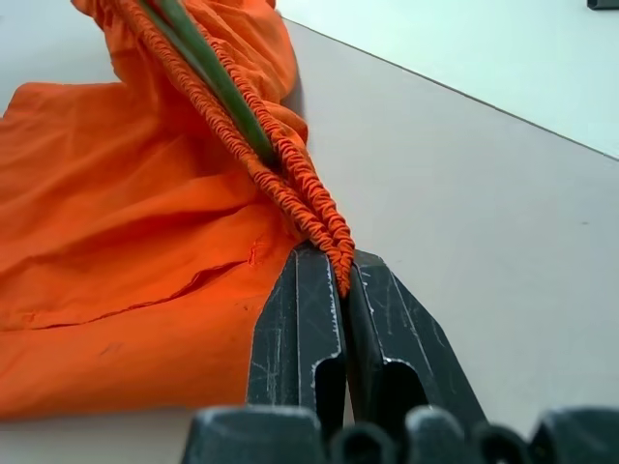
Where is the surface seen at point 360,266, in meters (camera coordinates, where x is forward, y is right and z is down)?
(0.076, 0.011, 0.007)

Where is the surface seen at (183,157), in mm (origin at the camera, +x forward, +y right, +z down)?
(198, -63, -39)

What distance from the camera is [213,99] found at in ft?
0.363

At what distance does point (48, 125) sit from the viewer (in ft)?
0.784

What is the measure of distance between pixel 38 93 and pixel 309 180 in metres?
0.257

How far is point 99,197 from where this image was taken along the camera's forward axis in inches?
7.90

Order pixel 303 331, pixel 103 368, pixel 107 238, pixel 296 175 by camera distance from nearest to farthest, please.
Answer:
pixel 303 331 → pixel 296 175 → pixel 103 368 → pixel 107 238

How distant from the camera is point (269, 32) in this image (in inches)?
8.99

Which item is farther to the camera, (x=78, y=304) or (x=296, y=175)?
(x=78, y=304)

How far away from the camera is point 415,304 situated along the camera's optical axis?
0.068 meters

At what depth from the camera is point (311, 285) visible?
69mm

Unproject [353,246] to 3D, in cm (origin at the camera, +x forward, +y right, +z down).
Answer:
(8.2, 1.1, 0.3)

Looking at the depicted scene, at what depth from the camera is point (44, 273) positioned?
17.8cm

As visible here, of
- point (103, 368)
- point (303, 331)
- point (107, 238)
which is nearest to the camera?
point (303, 331)

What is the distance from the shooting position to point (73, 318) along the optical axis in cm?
16.3

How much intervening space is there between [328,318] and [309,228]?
2.7 cm

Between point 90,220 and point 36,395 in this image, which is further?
point 90,220

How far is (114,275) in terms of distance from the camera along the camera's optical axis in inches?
6.70

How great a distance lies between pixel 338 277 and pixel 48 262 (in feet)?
0.544

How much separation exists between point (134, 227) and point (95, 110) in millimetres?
113

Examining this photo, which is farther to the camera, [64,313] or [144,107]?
[144,107]

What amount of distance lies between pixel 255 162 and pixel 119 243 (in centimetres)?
10.8

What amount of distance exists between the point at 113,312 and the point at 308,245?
114mm
